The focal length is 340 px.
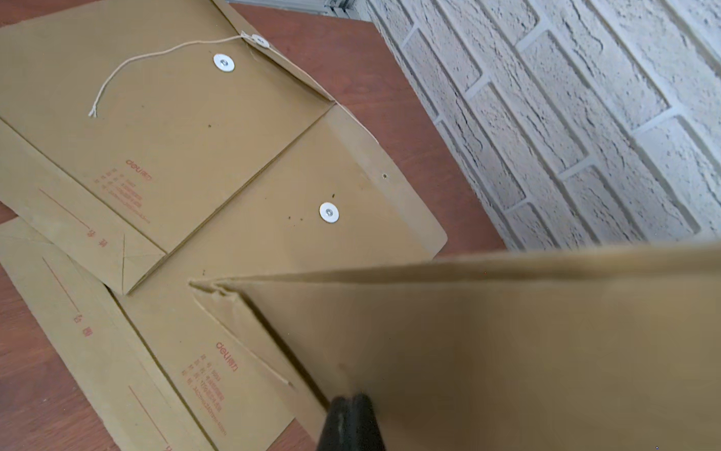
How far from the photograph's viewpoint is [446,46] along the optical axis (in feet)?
1.782

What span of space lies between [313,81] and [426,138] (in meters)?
0.201

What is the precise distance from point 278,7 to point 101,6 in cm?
25.2

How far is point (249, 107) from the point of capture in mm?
388

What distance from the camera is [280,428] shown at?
10.74 inches

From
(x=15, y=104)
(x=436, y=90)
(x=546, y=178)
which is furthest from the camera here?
(x=436, y=90)

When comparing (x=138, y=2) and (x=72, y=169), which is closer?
(x=72, y=169)

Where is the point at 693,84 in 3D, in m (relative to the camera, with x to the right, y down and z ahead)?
(0.342, -0.134, 0.358)

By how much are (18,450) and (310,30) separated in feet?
1.709

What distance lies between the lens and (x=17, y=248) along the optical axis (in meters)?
0.235

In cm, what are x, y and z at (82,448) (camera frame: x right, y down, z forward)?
(-17.5, 13.0, 21.4)

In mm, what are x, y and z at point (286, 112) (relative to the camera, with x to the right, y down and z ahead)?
(-90, -127, 414)

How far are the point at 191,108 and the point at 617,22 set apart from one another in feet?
1.564

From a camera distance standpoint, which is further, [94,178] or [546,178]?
[546,178]

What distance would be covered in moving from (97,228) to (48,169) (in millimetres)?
57

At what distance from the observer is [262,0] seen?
0.525 metres

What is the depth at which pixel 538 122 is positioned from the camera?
0.475 m

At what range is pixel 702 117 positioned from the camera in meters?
0.358

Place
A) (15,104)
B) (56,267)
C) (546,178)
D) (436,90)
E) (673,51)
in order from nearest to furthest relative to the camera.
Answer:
(56,267) < (15,104) < (673,51) < (546,178) < (436,90)

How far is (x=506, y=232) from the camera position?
54.2 centimetres

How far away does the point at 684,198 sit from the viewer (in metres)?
0.381

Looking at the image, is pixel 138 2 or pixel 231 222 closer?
pixel 231 222

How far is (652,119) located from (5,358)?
604 mm
